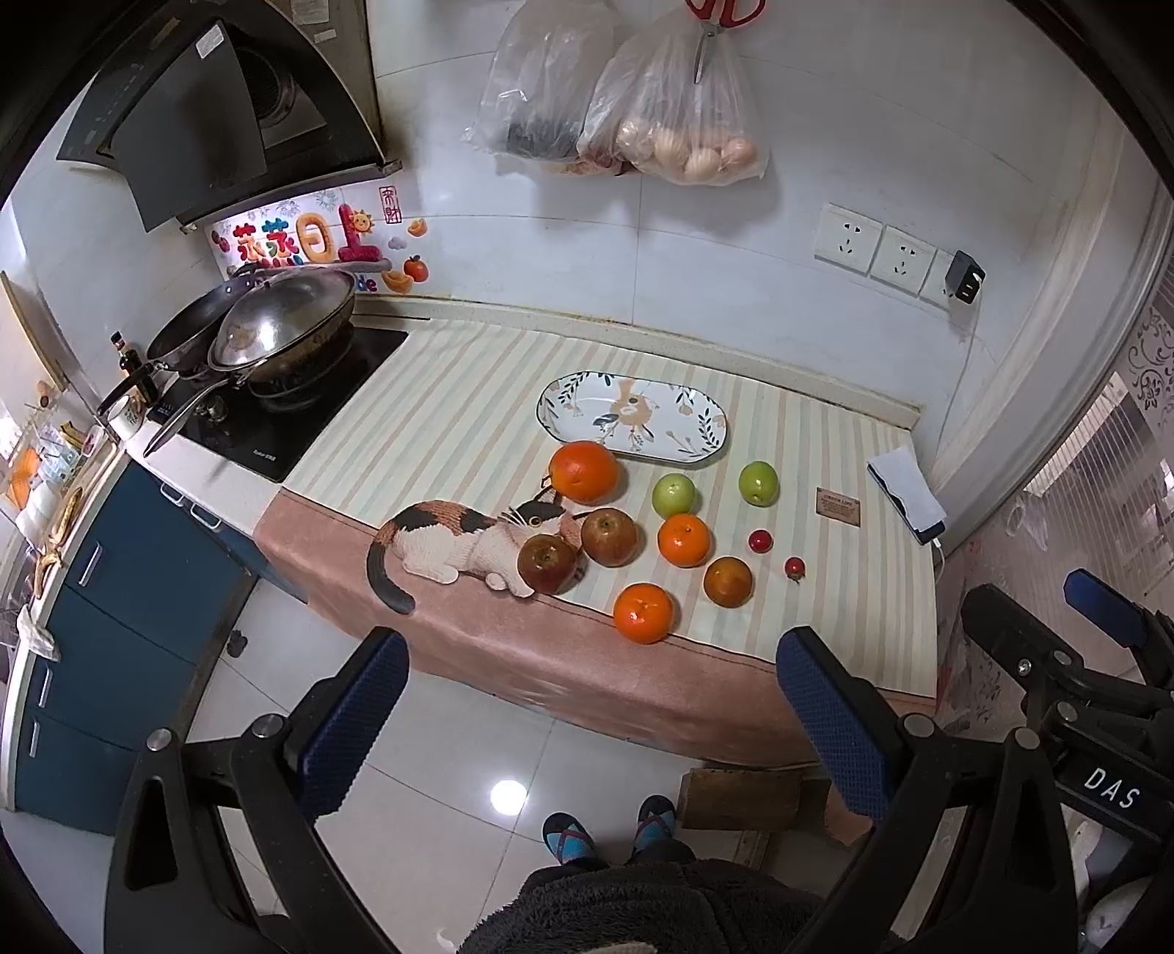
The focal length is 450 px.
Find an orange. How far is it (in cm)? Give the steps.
Location: (642, 610)
Opposite edges: (615, 603), (672, 622)
Size in the image = √((672 − 615)² + (622 − 603)²) = 60 px
Physical size ≈ 6.3 cm
Depth = focal length × physical size / size in the image = 450 × 6.3 / 60 = 47.2 cm
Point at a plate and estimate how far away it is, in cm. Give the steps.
Location: (646, 419)
Opposite edges: (538, 399), (726, 433)
Size in the image = √((726 − 538)² + (433 − 399)²) = 191 px
Physical size ≈ 27.9 cm
Depth = focal length × physical size / size in the image = 450 × 27.9 / 191 = 65.7 cm
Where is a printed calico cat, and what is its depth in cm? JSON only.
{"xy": [442, 541], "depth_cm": 54.5}
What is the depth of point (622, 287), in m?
0.69
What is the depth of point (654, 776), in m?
1.02
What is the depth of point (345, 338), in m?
0.71
